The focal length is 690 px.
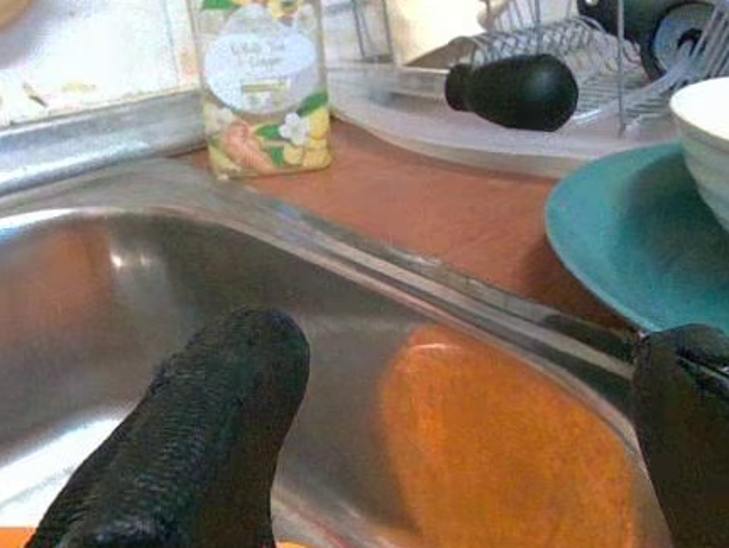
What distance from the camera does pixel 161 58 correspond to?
19.06 inches

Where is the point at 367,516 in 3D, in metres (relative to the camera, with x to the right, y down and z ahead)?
(0.001, 0.118, 0.329)

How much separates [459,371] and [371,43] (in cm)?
36.7

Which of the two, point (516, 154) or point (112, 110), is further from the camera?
point (112, 110)

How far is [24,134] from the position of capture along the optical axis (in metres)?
0.429

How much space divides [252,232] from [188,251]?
0.044 metres

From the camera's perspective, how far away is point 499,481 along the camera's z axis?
251 mm

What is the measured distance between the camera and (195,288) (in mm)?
365

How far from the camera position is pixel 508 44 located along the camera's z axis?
49.9cm

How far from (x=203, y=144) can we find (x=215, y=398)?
16.59 inches

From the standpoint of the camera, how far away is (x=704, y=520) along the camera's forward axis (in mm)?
75

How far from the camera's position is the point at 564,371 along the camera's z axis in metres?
0.222

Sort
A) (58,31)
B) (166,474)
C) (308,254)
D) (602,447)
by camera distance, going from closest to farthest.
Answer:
(166,474), (602,447), (308,254), (58,31)

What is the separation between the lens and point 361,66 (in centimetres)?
53.3

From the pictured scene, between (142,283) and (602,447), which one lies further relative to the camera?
(142,283)

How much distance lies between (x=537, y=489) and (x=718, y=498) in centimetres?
17.0

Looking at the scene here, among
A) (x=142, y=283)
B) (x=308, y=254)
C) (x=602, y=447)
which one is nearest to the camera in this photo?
(x=602, y=447)

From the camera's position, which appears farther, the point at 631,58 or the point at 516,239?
the point at 631,58

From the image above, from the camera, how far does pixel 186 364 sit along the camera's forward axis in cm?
8.2

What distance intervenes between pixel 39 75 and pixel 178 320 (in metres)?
0.190

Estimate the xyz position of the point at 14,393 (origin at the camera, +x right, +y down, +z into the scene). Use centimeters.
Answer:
(-18.6, 6.4, 37.3)

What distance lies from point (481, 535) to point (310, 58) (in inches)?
10.86

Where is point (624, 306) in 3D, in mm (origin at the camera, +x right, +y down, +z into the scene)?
(77, 10, 198)
